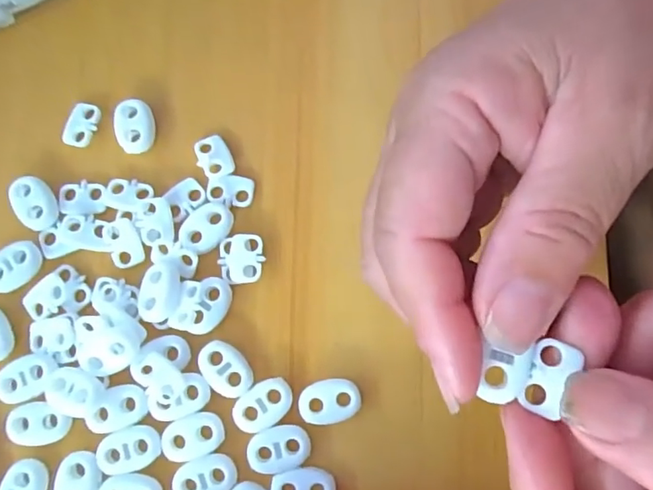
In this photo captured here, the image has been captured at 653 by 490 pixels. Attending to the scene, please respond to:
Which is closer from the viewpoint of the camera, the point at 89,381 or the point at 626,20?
the point at 626,20

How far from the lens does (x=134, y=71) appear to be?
8.60 inches

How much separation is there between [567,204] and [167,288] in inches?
5.44

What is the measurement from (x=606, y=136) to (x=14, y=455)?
8.36 inches

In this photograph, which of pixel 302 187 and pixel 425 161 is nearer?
pixel 425 161

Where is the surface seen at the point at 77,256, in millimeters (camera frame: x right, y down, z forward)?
(-97, 4, 205)

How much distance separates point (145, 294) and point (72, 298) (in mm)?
31

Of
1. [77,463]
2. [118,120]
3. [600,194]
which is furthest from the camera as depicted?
[118,120]

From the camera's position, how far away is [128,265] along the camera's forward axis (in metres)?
0.203

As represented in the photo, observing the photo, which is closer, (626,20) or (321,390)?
(626,20)

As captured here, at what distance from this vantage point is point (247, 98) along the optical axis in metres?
0.224

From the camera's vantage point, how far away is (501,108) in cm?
12.0

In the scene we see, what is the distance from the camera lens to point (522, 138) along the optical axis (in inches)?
4.90

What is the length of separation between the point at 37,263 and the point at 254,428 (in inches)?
4.11

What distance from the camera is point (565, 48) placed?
118mm

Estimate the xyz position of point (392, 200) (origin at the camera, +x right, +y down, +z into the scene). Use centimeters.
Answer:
(1.5, -1.0, 12.1)

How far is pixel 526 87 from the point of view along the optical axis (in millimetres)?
119

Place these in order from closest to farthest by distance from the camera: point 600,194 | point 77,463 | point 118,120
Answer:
point 600,194 → point 77,463 → point 118,120

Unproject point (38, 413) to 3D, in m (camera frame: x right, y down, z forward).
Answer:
(-0.104, 0.061, 0.190)

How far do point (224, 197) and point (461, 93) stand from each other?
0.115m

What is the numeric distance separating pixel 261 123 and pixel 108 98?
63 millimetres

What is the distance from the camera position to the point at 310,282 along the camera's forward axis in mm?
206

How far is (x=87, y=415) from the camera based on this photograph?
0.607 feet
